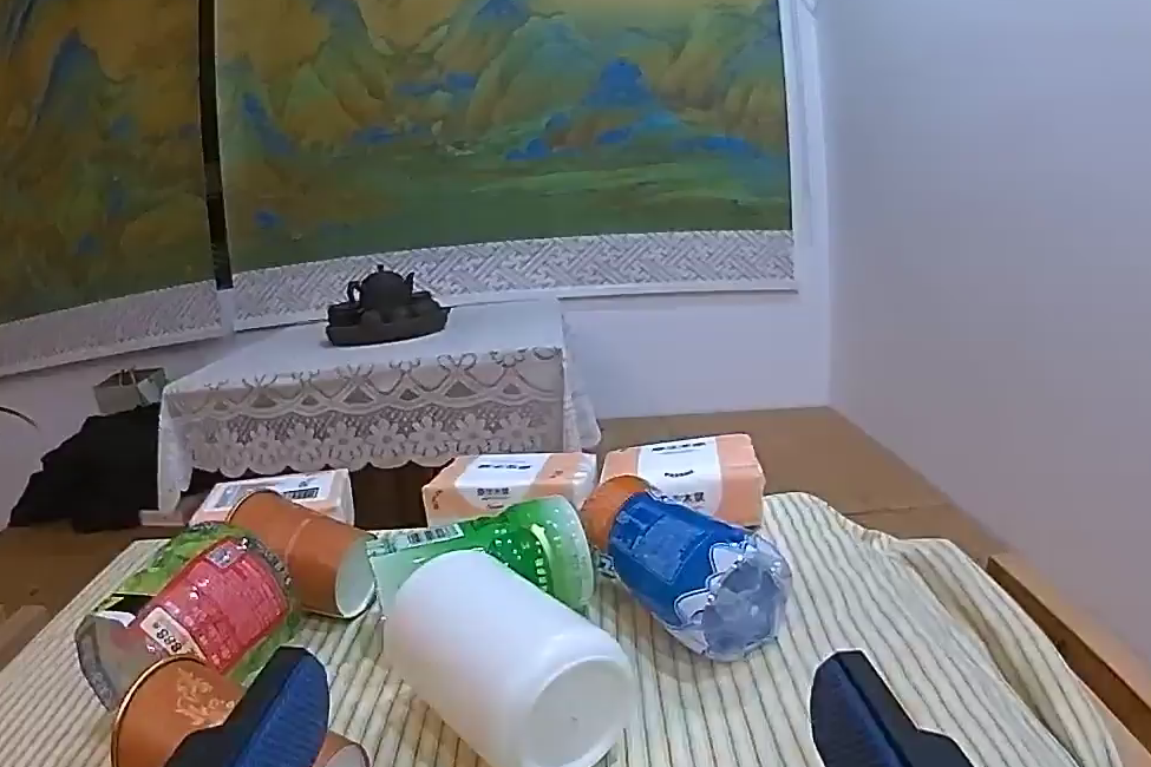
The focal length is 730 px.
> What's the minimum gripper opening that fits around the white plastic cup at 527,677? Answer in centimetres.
~6.7 centimetres
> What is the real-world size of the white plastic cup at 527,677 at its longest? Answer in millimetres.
~115 millimetres
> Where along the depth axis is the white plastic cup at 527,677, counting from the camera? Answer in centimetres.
~25.7 centimetres
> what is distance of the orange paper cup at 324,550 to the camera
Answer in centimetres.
~40.2 centimetres
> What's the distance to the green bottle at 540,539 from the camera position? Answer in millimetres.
~386 millimetres
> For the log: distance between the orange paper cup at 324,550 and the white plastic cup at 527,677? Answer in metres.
~0.194 metres
